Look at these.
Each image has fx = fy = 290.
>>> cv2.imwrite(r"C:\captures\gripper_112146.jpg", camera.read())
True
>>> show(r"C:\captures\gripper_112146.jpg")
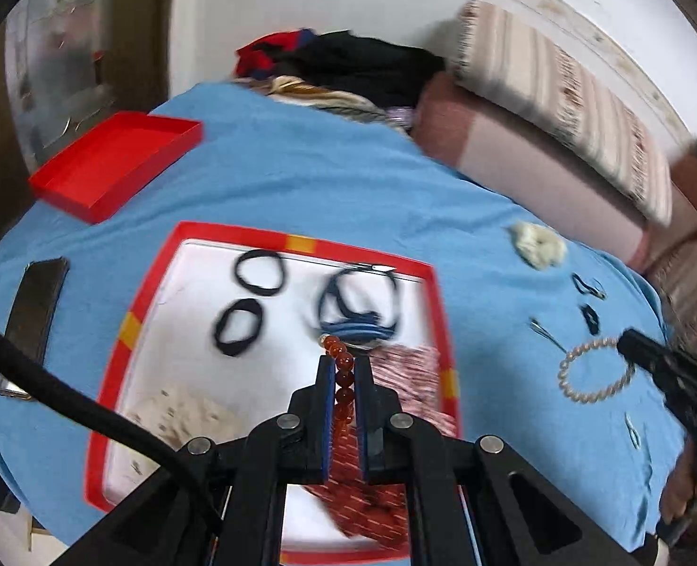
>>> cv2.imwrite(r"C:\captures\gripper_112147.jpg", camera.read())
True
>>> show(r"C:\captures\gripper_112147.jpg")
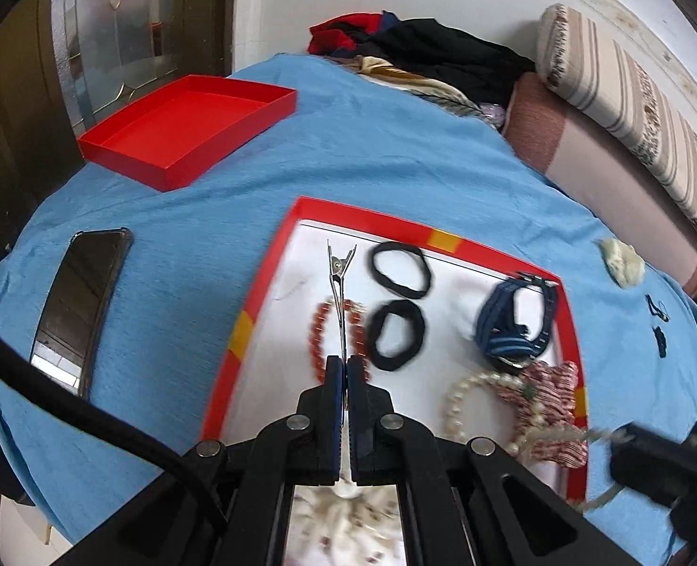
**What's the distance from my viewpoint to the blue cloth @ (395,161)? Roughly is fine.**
12 in

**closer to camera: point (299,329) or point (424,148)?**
point (299,329)

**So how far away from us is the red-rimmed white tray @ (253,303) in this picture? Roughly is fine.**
7 in

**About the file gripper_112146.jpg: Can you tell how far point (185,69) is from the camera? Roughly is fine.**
27 in

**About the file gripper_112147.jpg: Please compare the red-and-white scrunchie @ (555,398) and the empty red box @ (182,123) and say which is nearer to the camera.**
the red-and-white scrunchie

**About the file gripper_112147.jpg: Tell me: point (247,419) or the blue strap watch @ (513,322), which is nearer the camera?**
point (247,419)

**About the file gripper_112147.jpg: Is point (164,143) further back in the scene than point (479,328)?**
yes

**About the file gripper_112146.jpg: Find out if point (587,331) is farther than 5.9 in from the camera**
yes

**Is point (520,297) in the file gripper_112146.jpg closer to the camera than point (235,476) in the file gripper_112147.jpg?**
no

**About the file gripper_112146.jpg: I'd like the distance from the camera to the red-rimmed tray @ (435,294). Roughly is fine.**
11 in

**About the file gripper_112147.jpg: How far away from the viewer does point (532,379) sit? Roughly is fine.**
7 in

